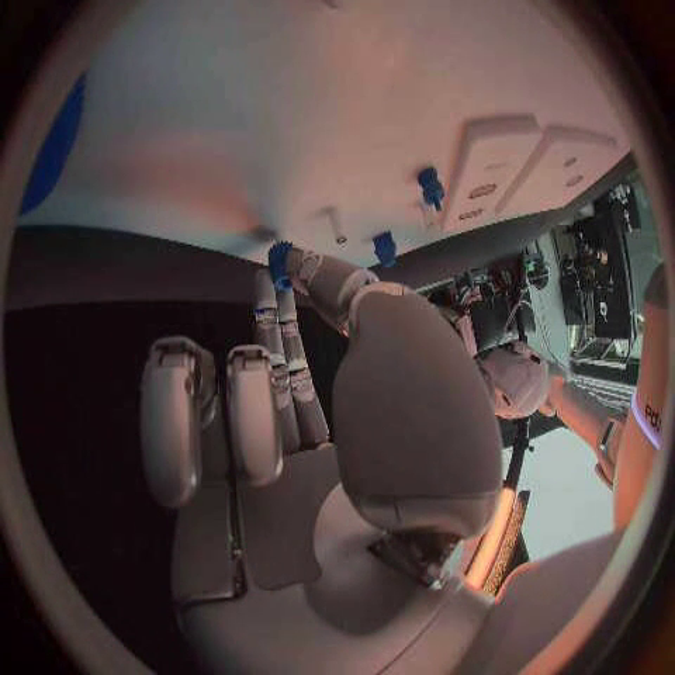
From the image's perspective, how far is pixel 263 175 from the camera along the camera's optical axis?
0.244ft

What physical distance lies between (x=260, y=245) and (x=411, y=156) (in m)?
0.114

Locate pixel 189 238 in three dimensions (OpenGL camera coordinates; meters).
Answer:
(-0.090, 0.050, -0.093)

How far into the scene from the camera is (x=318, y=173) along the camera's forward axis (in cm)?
8.4

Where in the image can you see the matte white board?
(281, 114)

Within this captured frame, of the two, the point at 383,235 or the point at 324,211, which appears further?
the point at 383,235

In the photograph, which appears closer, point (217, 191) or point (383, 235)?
point (217, 191)

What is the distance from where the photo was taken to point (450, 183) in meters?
0.101

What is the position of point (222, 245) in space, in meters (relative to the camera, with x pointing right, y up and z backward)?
(-0.078, 0.052, -0.116)

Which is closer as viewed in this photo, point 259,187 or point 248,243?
point 259,187

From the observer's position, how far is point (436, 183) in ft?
0.304

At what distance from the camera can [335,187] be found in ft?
0.319

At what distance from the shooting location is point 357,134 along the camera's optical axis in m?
0.065

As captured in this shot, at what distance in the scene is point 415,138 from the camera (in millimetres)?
69

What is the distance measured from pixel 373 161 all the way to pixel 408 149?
20mm

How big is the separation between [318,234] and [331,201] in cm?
3.6

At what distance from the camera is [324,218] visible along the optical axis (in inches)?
4.91
